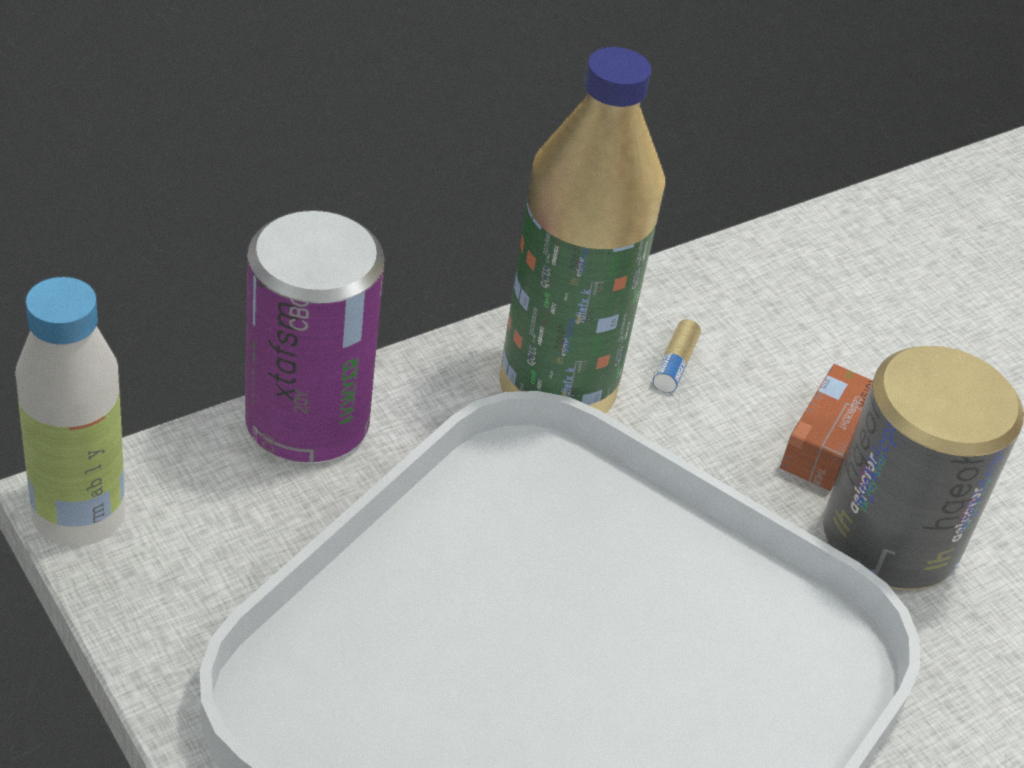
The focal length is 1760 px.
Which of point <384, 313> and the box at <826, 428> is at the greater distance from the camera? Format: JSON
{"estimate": "point <384, 313>"}
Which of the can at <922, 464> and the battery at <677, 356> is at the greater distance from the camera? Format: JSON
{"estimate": "battery"}
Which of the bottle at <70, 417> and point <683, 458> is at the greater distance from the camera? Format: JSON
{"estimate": "point <683, 458>"}
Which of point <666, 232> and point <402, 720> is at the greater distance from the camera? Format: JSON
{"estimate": "point <666, 232>"}
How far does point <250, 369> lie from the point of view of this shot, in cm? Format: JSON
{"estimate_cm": 89.1}
